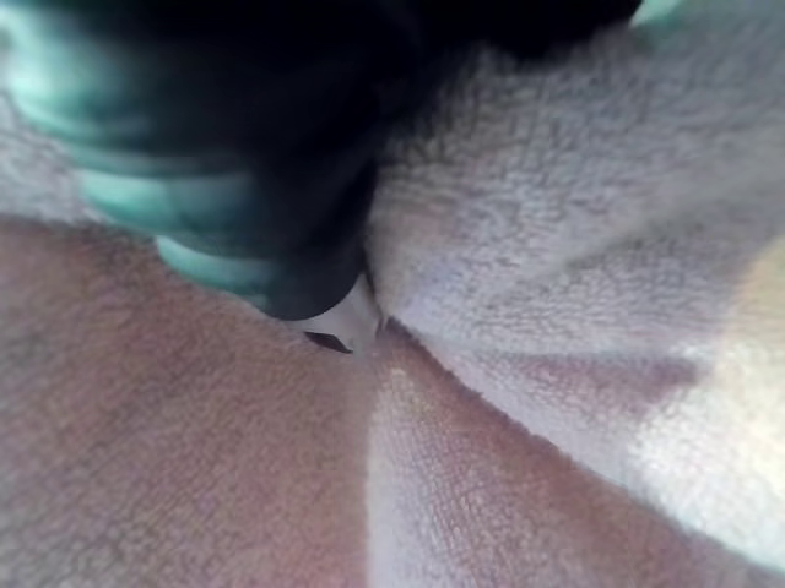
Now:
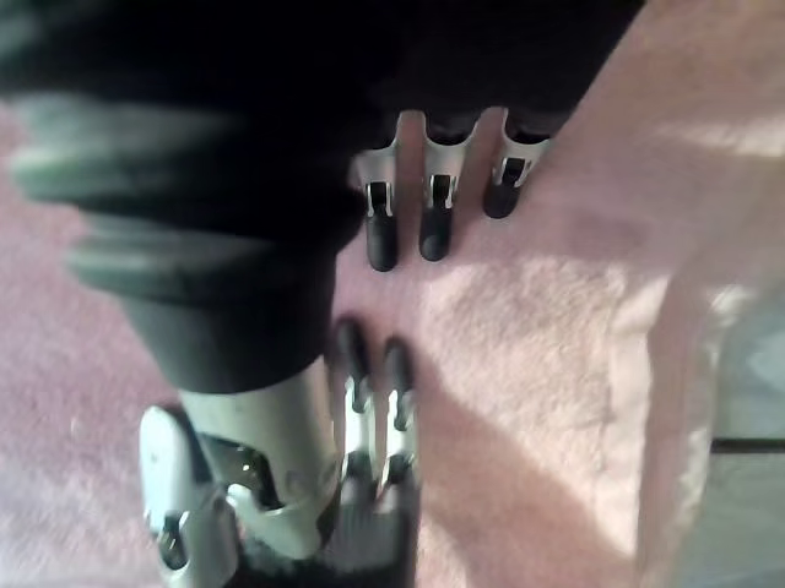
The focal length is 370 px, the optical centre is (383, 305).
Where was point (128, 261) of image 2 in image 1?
moved
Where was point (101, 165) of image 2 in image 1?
moved
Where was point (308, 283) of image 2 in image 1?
on the gripper
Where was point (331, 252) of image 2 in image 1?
on the gripper
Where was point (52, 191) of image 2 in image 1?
moved
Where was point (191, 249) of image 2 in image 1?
moved
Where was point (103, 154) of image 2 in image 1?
moved
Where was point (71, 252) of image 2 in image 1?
moved
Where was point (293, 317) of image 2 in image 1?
on the gripper
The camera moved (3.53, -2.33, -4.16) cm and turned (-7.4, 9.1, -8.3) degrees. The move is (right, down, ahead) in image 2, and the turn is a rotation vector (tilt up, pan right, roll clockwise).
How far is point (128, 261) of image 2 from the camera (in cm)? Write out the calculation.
Same point in image 1: it moved, so can't triangulate
Estimated depth ≈ 5.0 cm
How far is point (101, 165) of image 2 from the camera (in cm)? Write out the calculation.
Same point in image 1: it moved, so can't triangulate
Estimated depth ≈ 4.2 cm
